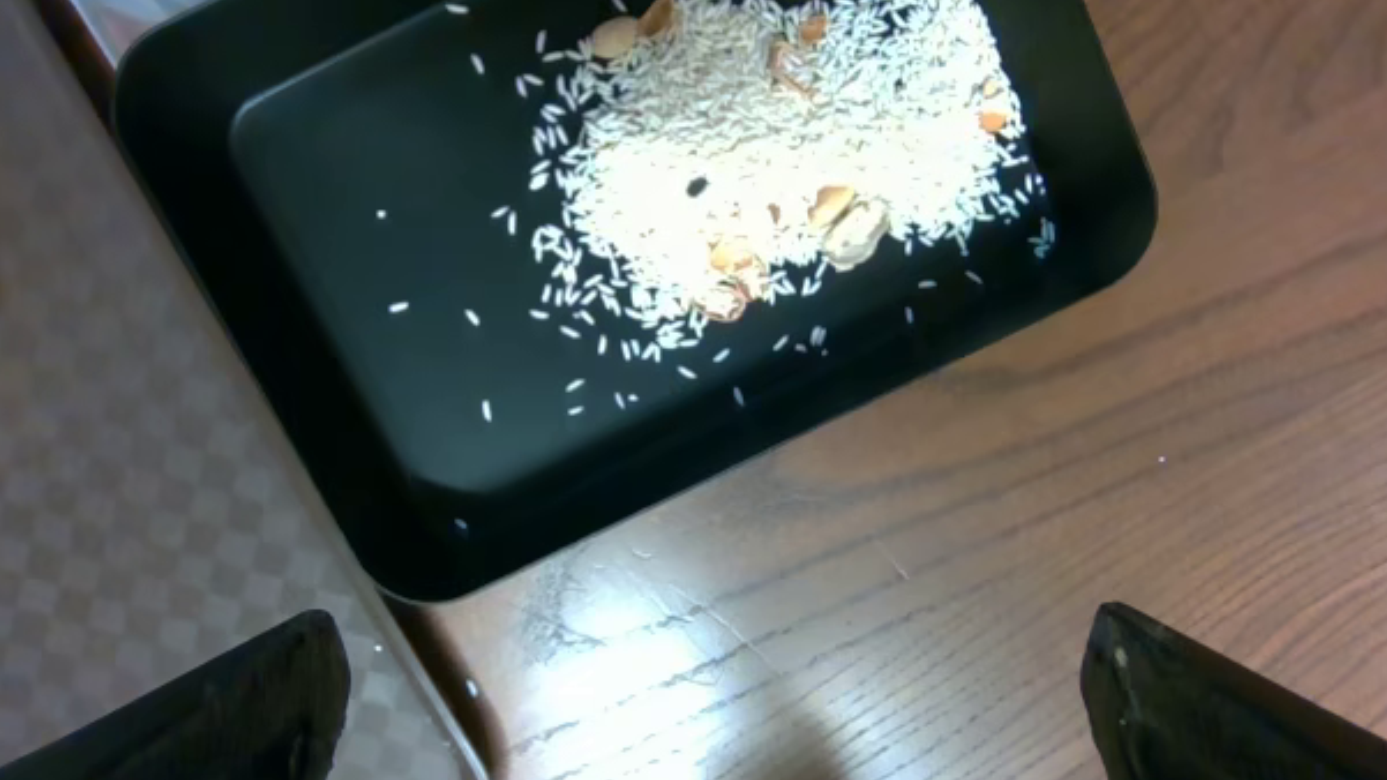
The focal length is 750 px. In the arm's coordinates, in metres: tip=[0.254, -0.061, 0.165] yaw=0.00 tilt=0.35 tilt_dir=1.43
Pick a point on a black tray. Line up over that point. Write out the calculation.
Black tray: at (308, 116)
Spot straight below the gripper: (677, 463)
Gap right in the picture ≈ -0.126 m
Gap up in the picture ≈ 0.117 m
Picture right, in the arm's axes = (cos(yaw), sin(yaw)) = (cos(0.00), sin(0.00)) = (1.000, 0.000)
Picture up, in the arm's axes = (-sin(yaw), cos(yaw)) = (0.000, 1.000)
Move = gap right × picture right + gap up × picture up = -0.126 × (1.000, 0.000) + 0.117 × (0.000, 1.000) = (-0.126, 0.117) m
Target = tip + move = (0.254, -0.061) + (-0.126, 0.117) = (0.128, 0.056) m
Distance to move = √((-0.126)² + 0.117²) = 0.172 m
Lined up before the move (within 0.02 m)? 0.172 ≥ 0.02, so no
